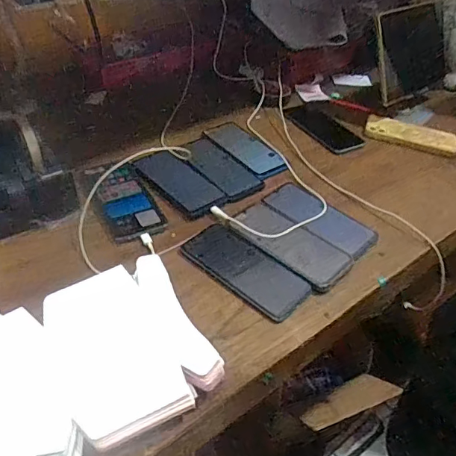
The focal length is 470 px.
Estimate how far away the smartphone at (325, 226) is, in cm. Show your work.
Opposite edges: (275, 190), (369, 248)
True size across the line of sight ≈ 16.3 cm
Apparent size = √((369 − 275)² + (248 − 190)²) = 110 px
Distance from the camera = focal length × true size ÷ apparent size = 470 × 16.3 ÷ 110 = 69.6 cm
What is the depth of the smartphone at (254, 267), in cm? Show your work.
Opposite edges: (196, 235), (297, 306)
True size across the line of sight ≈ 15.9 cm
Apparent size = √((297 − 196)² + (306 − 235)²) = 123 px
Distance from the camera = focal length × true size ÷ apparent size = 470 × 15.9 ÷ 123 = 60.8 cm
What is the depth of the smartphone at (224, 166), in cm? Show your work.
Opposite edges: (187, 144), (250, 195)
True size across the line of sight ≈ 13.3 cm
Apparent size = √((250 − 187)² + (195 − 144)²) = 81 px
Distance from the camera = focal length × true size ÷ apparent size = 470 × 13.3 ÷ 81 = 77.2 cm
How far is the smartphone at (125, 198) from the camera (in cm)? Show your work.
Opposite edges: (92, 169), (136, 238)
True size across the line of sight ≈ 11.8 cm
Apparent size = √((136 − 92)² + (238 − 169)²) = 82 px
Distance from the camera = focal length × true size ÷ apparent size = 470 × 11.8 ÷ 82 = 67.6 cm
